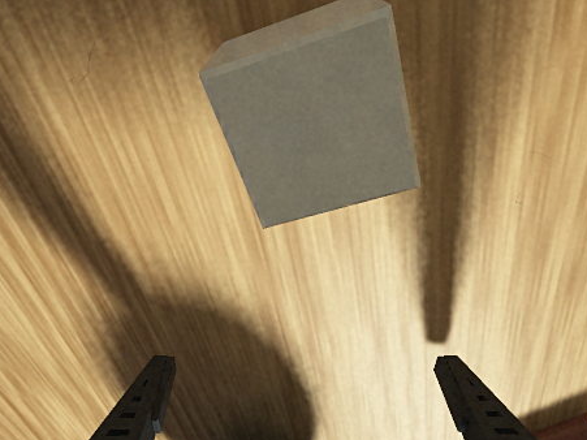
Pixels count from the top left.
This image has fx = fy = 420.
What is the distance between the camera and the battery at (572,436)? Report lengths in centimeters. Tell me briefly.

Maybe 14.7 cm.

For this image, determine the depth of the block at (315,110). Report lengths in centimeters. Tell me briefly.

6.6 cm.

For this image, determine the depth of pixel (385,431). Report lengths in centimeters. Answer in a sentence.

I'd estimate 15.9 cm.

